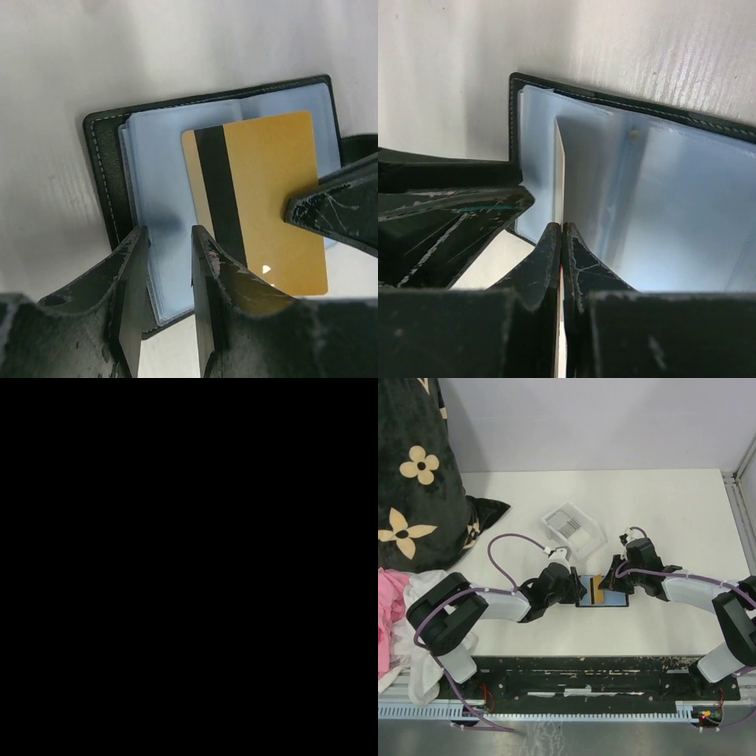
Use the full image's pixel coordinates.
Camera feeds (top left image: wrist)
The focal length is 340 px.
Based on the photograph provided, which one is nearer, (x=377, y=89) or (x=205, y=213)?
(x=205, y=213)

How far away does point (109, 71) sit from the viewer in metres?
0.145

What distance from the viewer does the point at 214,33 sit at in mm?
173

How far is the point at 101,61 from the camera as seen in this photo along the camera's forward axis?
0.143 meters

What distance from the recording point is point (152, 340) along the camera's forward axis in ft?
0.528

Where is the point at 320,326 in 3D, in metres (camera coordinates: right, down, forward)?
(0.012, 0.013, 0.032)

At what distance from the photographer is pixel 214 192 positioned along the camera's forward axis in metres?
0.155

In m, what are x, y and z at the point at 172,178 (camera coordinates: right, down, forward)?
(-0.008, -0.005, 0.153)

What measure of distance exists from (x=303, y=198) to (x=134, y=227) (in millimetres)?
73

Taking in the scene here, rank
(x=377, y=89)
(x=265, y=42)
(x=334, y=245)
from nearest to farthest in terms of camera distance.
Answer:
1. (x=265, y=42)
2. (x=334, y=245)
3. (x=377, y=89)

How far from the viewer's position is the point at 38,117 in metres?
0.131

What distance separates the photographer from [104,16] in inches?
5.64

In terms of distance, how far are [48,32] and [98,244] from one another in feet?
0.290

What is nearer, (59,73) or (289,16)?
(59,73)

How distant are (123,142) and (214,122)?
0.046 m

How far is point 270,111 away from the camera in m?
0.186

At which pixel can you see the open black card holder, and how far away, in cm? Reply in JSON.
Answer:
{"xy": [106, 158], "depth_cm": 14.4}

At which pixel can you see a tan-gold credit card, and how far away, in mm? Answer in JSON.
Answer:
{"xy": [275, 197], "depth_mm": 152}

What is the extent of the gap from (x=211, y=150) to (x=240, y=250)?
1.86 inches
